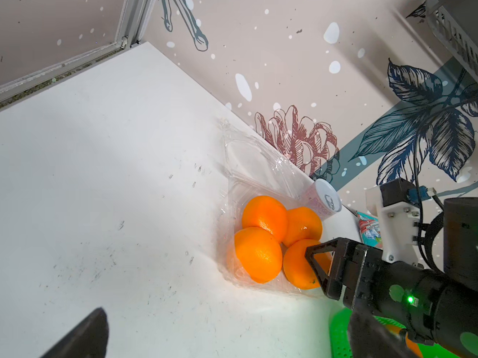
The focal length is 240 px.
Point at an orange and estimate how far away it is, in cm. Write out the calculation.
Pixel: (258, 249)
Endpoints: (241, 264), (277, 241)
Size in pixels = √((277 − 241)² + (264 − 241)²) = 43 px
Real size ≈ 5.6 cm
Depth = focal length × real size / size in pixels = 240 × 5.6 / 43 = 31.3 cm
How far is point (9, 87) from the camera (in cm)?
35.7
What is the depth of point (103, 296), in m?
0.249
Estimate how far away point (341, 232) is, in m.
0.575
